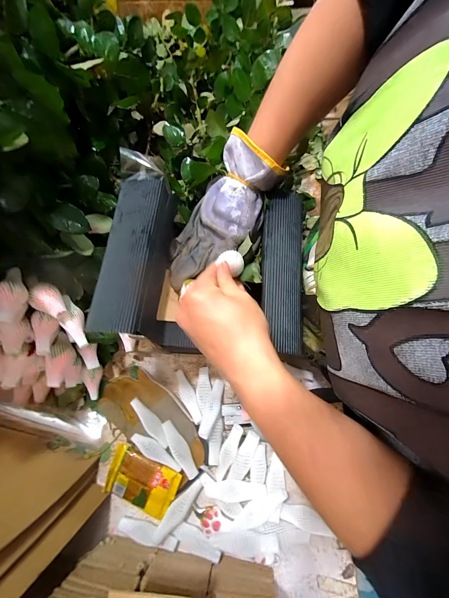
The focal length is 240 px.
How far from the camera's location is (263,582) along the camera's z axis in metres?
0.315

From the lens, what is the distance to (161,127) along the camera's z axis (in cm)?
42.1

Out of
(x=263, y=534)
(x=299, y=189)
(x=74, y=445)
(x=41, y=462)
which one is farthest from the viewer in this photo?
(x=299, y=189)

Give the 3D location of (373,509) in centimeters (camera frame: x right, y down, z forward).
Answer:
(9.4, 13.3, 15.2)

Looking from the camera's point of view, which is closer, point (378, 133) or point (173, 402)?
point (378, 133)

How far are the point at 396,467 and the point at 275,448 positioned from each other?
81 millimetres

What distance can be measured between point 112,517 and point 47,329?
31.0cm

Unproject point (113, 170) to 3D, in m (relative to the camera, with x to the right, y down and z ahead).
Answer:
(-0.218, -0.253, 0.474)

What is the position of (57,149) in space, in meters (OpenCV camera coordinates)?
(-0.224, -0.200, 0.322)

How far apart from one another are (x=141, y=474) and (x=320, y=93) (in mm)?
556

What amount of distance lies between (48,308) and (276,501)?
41.1 centimetres

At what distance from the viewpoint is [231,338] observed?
191 mm

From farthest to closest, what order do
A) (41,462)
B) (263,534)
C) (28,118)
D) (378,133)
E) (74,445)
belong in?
(74,445) > (41,462) > (263,534) > (28,118) > (378,133)

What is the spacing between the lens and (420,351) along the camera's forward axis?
0.388ft

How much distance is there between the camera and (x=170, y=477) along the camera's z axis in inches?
14.54

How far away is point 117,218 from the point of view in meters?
0.319

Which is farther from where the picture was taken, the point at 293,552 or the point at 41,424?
the point at 41,424

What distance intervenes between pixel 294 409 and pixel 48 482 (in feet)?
1.252

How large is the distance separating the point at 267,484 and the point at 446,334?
0.363 meters

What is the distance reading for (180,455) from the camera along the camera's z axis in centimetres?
37.6

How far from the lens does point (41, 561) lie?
0.866 ft

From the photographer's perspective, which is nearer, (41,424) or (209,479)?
(209,479)

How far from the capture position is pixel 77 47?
0.404 m
